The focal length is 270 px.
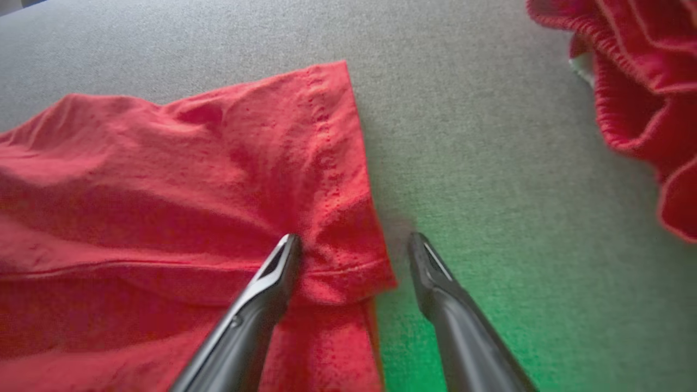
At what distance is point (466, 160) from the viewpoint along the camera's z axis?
0.398ft

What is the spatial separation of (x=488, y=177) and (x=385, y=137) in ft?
0.16

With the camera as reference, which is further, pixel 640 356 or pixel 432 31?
pixel 432 31

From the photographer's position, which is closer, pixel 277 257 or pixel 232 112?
pixel 277 257

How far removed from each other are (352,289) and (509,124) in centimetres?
10.3

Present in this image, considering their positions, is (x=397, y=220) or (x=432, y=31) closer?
(x=397, y=220)

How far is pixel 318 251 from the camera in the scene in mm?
100

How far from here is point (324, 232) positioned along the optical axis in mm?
100

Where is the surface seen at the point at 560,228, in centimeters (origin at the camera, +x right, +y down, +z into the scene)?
(8.3, 1.3, 10.5)

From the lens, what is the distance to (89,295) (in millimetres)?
113

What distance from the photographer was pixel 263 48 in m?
0.17

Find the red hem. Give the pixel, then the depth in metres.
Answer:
[337,180], 0.104 metres

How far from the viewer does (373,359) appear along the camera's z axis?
0.305 feet

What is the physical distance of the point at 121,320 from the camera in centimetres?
10.9

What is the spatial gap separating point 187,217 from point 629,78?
0.18m

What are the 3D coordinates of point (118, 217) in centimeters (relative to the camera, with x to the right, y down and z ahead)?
(-9.8, 0.9, 11.4)

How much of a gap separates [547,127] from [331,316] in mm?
124

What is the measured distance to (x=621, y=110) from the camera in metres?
0.10
